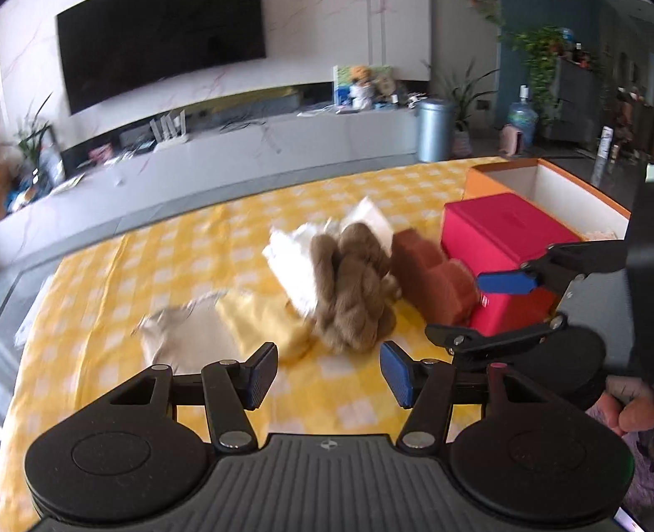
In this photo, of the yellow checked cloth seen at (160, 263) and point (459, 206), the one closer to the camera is point (459, 206).
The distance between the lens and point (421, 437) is 2.3in.
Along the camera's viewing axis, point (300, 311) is 12.8in out.
